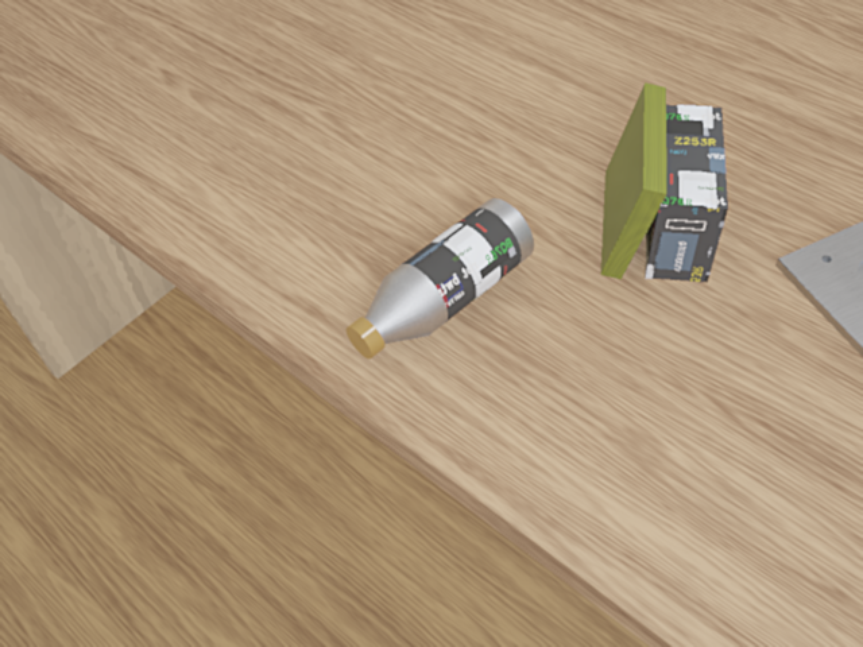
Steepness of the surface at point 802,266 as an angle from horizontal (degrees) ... 0°
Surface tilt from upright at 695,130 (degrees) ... 90°
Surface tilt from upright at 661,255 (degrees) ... 0°
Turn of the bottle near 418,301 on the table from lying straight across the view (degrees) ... 43°
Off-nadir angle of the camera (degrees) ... 37°
